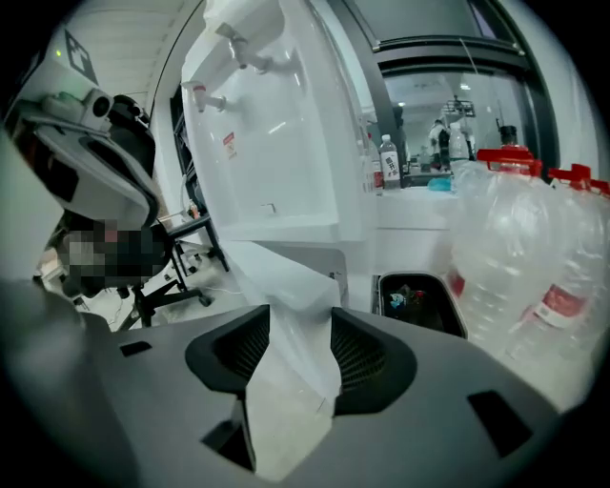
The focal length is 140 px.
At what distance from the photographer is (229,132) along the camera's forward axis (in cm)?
19.8

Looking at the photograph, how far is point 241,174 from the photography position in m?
0.222

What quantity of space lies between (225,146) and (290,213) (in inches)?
6.93

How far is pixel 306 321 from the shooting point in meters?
0.091

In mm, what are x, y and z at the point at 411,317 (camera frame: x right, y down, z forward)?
(274, 198, 285)

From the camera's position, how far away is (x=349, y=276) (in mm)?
218

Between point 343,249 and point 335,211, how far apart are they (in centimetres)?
7.2

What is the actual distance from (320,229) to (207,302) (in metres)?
0.823

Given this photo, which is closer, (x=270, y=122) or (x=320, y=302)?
(x=320, y=302)

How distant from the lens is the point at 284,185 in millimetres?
191

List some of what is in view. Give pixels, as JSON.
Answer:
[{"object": "door panel", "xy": [286, 286]}]

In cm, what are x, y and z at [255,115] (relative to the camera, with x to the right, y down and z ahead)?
(-6.6, -17.6, 16.4)

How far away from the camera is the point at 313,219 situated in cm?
17.2

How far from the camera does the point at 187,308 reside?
68.8 cm

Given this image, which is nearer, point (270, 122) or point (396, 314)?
point (270, 122)

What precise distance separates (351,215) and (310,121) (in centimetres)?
11.4

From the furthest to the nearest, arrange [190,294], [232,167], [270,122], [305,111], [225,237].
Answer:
[190,294] → [225,237] → [232,167] → [270,122] → [305,111]

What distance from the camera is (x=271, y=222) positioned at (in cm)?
21.5
